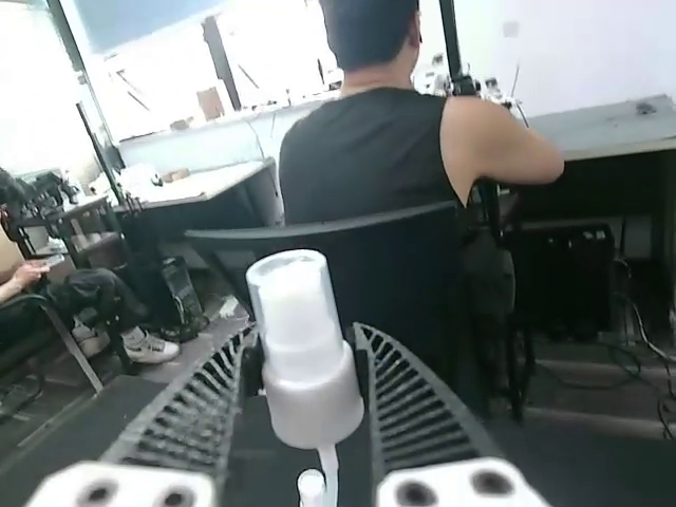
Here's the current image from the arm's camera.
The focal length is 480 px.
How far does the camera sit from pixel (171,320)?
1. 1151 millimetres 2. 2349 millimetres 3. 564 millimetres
2.
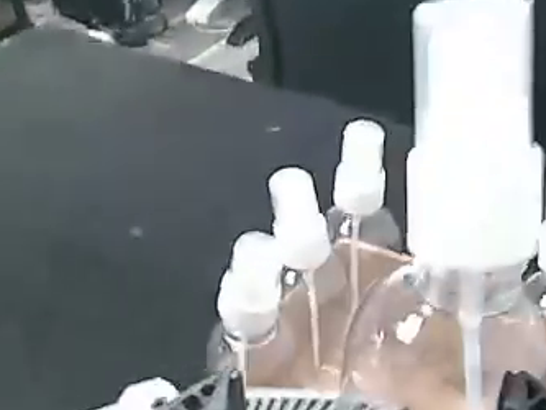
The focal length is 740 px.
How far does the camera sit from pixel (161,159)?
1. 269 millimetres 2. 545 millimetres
2.
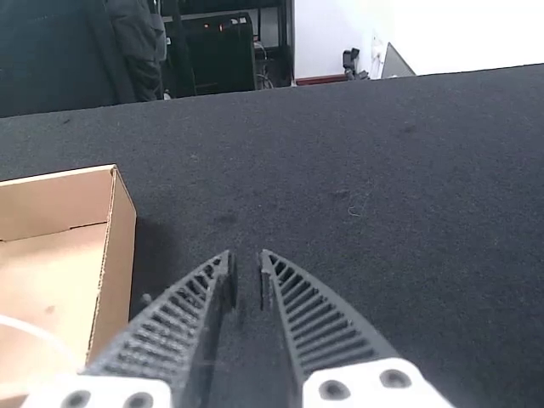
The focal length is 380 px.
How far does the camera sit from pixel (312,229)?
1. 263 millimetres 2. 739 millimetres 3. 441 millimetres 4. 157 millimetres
1.
